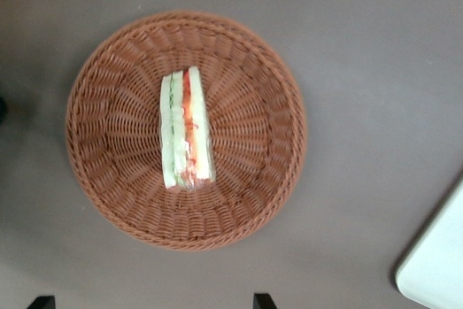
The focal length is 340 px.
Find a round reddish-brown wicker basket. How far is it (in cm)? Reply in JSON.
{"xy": [267, 176], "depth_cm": 45.3}
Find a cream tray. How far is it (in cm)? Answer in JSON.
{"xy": [449, 274], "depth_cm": 49.8}
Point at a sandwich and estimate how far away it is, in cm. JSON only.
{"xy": [185, 131], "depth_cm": 37.9}
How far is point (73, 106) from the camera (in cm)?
41.4
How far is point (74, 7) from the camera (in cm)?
43.8
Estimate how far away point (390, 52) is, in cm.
42.8
